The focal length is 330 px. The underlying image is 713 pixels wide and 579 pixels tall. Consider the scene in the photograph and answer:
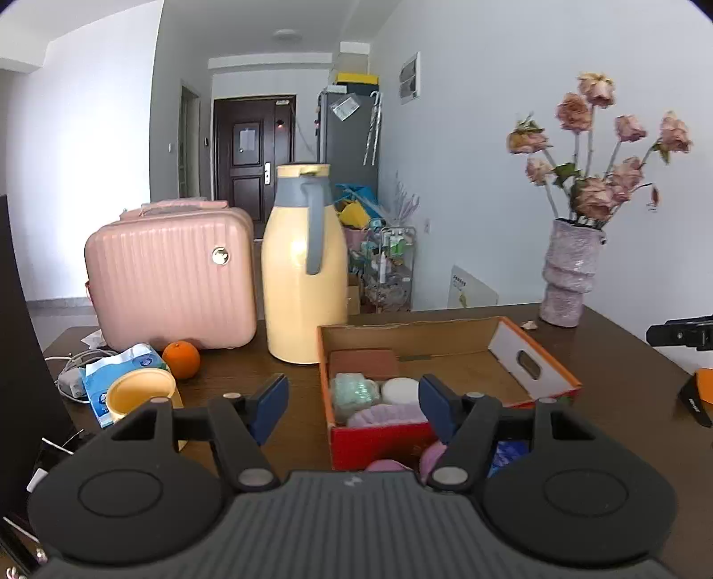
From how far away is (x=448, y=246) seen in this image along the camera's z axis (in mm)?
1750

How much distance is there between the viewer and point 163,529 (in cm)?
3.7

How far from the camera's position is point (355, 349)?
20.90 inches

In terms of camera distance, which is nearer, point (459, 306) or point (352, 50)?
point (459, 306)

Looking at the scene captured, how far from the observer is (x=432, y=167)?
187.1 cm

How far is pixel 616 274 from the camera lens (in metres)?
0.694

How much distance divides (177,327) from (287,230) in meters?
0.254

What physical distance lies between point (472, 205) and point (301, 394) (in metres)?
1.339

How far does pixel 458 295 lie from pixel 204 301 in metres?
1.366

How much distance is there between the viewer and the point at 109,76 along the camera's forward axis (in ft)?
5.563

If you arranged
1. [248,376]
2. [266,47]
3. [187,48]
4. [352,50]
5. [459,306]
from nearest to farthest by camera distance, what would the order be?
[248,376] < [459,306] < [187,48] < [352,50] < [266,47]

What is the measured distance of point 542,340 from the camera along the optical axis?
0.615 m

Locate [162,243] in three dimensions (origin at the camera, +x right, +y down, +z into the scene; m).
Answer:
(-0.297, -0.083, 0.449)

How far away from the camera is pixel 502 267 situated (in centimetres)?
128.8

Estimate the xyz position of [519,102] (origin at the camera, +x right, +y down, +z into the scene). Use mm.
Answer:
(632, -747, 1001)

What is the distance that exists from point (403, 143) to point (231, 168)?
293.0 centimetres

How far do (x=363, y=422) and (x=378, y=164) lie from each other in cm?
295.5

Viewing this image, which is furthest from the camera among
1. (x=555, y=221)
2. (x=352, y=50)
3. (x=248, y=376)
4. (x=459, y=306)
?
(x=352, y=50)

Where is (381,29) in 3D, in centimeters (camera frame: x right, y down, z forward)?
(26.3, -261.8, 246.5)

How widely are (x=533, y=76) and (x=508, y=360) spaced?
3.446 feet

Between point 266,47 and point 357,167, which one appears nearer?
point 357,167

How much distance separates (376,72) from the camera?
9.080ft

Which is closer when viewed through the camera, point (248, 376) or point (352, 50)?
point (248, 376)
